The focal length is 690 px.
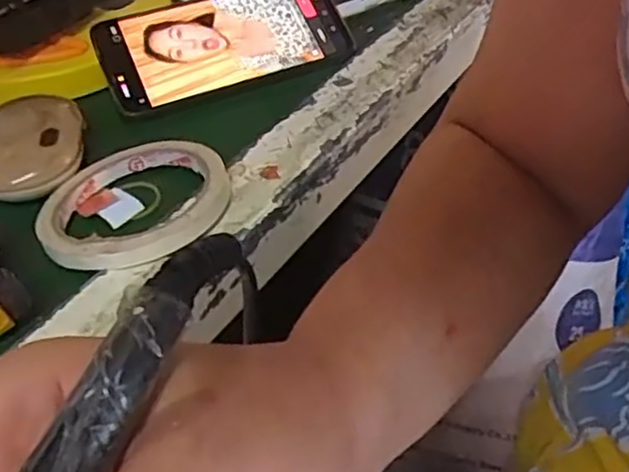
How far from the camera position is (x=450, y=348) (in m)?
0.240

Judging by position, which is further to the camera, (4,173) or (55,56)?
(55,56)

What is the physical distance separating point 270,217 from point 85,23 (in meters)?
0.223

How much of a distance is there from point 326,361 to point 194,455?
0.057m

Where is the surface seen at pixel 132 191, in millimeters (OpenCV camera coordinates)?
(-103, -26, 393)

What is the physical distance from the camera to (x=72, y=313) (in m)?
0.318

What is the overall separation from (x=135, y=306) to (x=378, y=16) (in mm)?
407

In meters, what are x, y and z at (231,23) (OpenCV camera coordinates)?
(-0.057, -0.147, 0.468)

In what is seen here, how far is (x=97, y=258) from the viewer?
0.333m

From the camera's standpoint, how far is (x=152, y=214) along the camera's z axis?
37.7cm

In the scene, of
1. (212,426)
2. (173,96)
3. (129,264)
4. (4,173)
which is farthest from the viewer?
(173,96)

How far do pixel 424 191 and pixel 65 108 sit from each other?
0.247m

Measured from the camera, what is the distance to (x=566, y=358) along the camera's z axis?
1.396ft

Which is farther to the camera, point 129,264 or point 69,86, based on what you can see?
point 69,86

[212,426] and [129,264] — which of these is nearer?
[212,426]

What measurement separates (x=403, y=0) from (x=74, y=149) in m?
0.268

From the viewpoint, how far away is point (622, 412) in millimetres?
379

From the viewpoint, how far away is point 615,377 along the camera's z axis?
1.252 feet

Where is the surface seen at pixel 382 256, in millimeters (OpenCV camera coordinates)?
(26, 8, 257)

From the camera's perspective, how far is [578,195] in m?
0.318

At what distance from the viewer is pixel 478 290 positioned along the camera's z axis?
26.0 cm

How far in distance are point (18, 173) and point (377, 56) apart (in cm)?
23.7

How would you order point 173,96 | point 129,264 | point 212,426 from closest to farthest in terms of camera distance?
point 212,426
point 129,264
point 173,96
